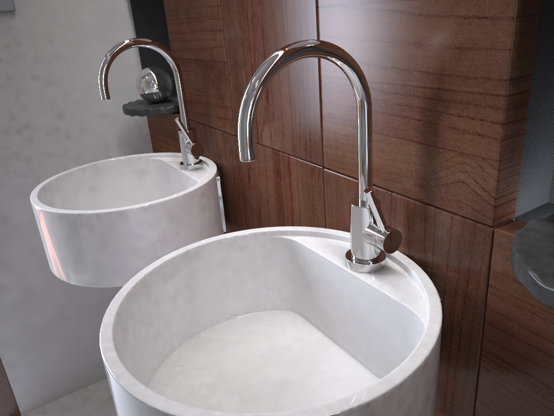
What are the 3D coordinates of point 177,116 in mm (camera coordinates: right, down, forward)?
(-275, -253, 1321)

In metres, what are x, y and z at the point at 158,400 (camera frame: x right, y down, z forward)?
(-0.11, 0.18, 0.45)

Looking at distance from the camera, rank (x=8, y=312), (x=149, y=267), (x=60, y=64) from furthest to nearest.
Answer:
1. (x=8, y=312)
2. (x=60, y=64)
3. (x=149, y=267)

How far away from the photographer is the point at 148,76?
4.38 ft

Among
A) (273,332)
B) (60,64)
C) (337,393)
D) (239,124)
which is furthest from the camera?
(60,64)

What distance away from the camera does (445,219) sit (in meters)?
0.60

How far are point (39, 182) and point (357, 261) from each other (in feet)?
3.77

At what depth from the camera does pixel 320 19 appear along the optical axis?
70 cm

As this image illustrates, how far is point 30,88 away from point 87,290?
2.22 feet

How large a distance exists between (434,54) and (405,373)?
35 cm

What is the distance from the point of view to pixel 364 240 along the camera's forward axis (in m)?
0.65

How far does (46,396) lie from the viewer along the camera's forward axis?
5.43ft

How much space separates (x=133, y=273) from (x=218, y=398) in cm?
40

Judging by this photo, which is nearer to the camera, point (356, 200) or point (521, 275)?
point (521, 275)

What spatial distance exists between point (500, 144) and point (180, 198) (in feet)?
2.10

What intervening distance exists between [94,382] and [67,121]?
939 millimetres

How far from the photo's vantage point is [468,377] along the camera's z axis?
639 millimetres

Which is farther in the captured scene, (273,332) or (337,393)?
(273,332)

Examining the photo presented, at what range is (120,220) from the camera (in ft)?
3.05

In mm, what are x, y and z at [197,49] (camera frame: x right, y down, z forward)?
(-182, -362, 1093)

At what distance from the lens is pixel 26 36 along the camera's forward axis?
1322mm

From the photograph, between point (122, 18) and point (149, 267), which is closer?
point (149, 267)

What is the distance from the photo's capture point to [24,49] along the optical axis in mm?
1329
